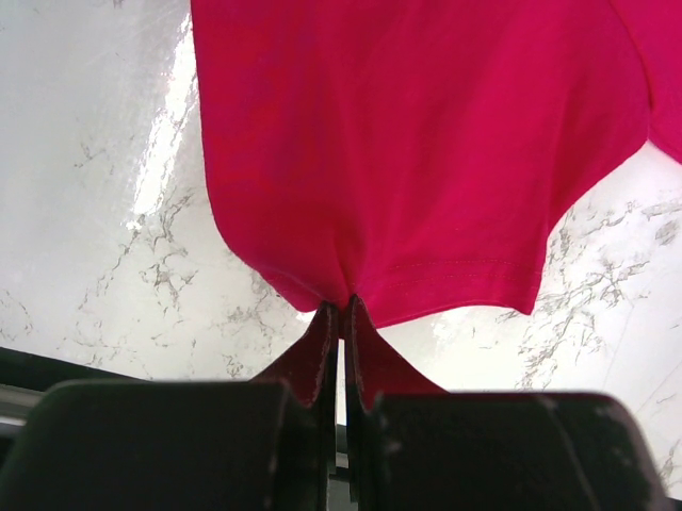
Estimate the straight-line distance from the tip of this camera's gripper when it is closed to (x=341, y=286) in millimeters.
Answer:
8

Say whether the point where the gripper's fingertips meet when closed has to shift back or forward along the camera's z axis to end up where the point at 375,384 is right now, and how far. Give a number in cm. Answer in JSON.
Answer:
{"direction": "back", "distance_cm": 7.2}

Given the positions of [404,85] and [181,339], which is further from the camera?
[181,339]

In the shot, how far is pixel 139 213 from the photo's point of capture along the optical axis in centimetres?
16.4

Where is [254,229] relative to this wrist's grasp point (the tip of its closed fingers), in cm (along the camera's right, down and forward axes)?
(-3.4, -2.9, 1.2)

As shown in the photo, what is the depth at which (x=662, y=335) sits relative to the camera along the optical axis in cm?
24.5

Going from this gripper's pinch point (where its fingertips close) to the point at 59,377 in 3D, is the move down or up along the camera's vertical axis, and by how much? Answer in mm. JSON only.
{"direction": "down", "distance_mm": 37}

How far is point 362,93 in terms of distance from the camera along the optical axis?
0.155 m

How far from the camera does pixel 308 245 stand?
15.7cm

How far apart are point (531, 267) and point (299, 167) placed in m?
0.119

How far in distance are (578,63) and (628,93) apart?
0.025 meters

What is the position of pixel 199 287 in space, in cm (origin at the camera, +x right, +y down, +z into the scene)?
(-6.4, 1.3, 18.2)

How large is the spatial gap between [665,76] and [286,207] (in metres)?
0.165

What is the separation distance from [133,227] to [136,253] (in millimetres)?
12

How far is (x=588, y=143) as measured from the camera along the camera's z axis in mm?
176

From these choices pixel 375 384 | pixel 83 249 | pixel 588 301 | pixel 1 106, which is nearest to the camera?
pixel 375 384

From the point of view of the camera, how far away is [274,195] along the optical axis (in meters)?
0.158

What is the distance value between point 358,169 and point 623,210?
0.454ft

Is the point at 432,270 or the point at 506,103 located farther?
the point at 432,270

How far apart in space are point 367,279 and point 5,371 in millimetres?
165

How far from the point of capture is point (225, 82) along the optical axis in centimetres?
14.4

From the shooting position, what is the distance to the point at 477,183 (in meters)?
0.180

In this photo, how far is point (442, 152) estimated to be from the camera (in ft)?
0.559

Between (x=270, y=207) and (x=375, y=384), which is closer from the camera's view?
(x=375, y=384)

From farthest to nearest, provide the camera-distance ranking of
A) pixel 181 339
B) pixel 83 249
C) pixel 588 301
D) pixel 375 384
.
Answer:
1. pixel 588 301
2. pixel 181 339
3. pixel 83 249
4. pixel 375 384

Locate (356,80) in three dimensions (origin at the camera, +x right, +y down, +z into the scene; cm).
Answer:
(0.3, -6.5, 15.3)

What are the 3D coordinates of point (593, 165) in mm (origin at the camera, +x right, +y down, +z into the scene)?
(106, -40, 179)
